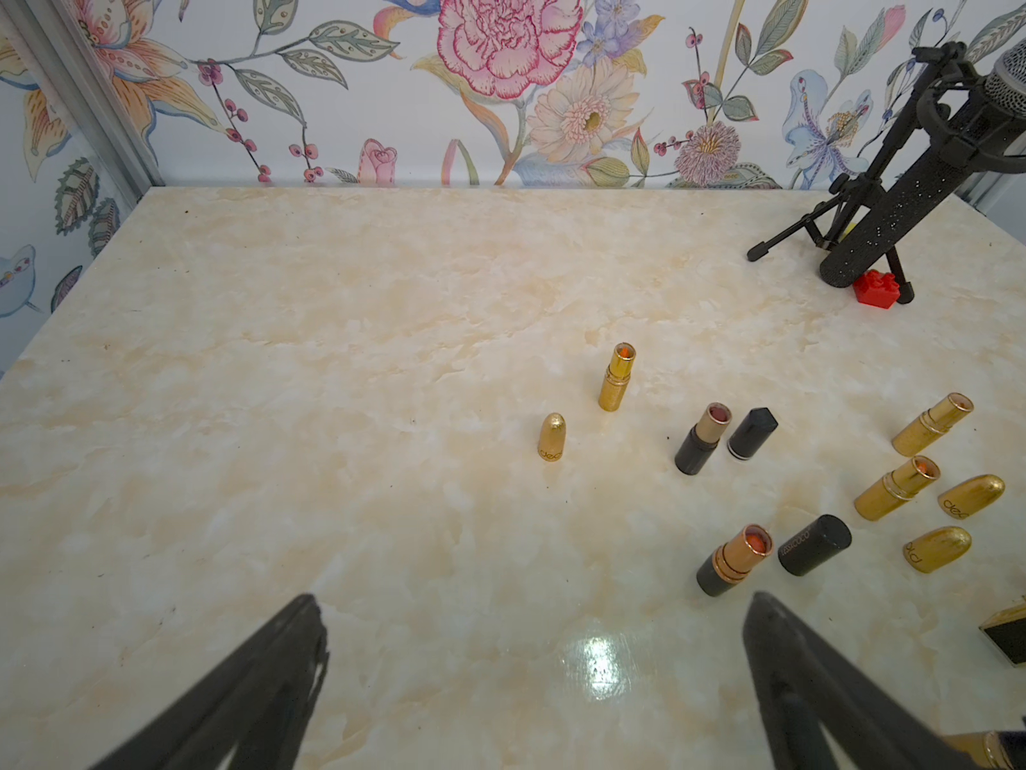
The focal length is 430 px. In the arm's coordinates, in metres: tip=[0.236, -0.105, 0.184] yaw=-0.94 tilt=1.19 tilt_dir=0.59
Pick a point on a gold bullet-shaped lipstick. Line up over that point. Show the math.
Gold bullet-shaped lipstick: pixel (936, 421)
Spot straight below the gripper: (505, 714)
Gap right in the image: about 0.318 m
Gap up in the image: about 0.164 m
Image right, in the arm's axes = (cos(yaw), sin(yaw)) = (cos(-0.94), sin(-0.94)) = (0.590, -0.808)
Image up, in the arm's axes = (-sin(yaw), cos(yaw)) = (0.808, 0.590)
Move = gap right * image right + gap up * image up = 0.318 * (0.590, -0.808) + 0.164 * (0.808, 0.590) = (0.320, -0.160) m
Target = tip + move = (0.236, -0.105) + (0.320, -0.160) = (0.556, -0.265) m
Length of the move = sqrt(0.320^2 + (-0.160)^2) = 0.358 m
Lined up before the move (within 0.02 m)? 0.358 >= 0.02, so no
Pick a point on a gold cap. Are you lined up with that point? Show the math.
Gold cap: pixel (975, 493)
Spot straight below the gripper: (505, 714)
Gap right in the image: about 0.328 m
Gap up in the image: about 0.117 m
Image right, in the arm's axes = (cos(yaw), sin(yaw)) = (cos(-0.94), sin(-0.94)) = (0.590, -0.808)
Image up, in the arm's axes = (-sin(yaw), cos(yaw)) = (0.808, 0.590)
Move = gap right * image right + gap up * image up = 0.328 * (0.590, -0.808) + 0.117 * (0.808, 0.590) = (0.288, -0.196) m
Target = tip + move = (0.236, -0.105) + (0.288, -0.196) = (0.524, -0.301) m
Length of the move = sqrt(0.288^2 + (-0.196)^2) = 0.348 m
Lined up (within 0.02 m)? 0.348 >= 0.02, so no
